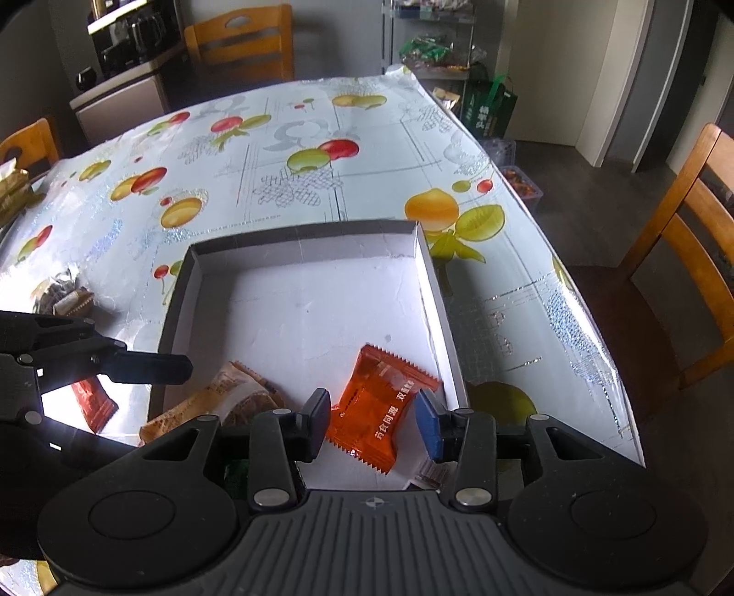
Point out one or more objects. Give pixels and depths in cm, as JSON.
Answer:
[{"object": "tray", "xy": [302, 250], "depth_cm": 27.5}, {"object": "orange packet", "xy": [380, 412], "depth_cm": 19.1}, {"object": "red packet", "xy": [93, 404], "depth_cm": 20.6}]

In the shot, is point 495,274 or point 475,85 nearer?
point 495,274

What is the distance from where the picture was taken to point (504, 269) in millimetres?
266

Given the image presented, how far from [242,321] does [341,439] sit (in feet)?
0.407

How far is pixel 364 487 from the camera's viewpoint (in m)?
0.188

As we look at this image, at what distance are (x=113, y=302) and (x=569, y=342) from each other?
0.407 m

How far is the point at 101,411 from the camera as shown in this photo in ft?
0.675

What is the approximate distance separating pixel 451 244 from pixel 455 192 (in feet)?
0.234

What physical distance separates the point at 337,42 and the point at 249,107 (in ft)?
3.221

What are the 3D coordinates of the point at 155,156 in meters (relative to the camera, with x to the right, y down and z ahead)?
(-0.355, -0.256, 0.427)

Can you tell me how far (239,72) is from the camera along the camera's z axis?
3.423ft

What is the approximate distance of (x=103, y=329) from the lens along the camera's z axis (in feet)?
0.835

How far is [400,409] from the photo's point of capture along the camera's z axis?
19.3 centimetres

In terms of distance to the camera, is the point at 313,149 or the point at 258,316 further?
the point at 313,149

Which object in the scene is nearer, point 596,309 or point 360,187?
point 360,187

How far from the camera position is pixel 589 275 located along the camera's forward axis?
713mm

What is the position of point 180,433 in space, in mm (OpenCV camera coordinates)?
(-51, 31, 75)

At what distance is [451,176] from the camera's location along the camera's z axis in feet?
1.116
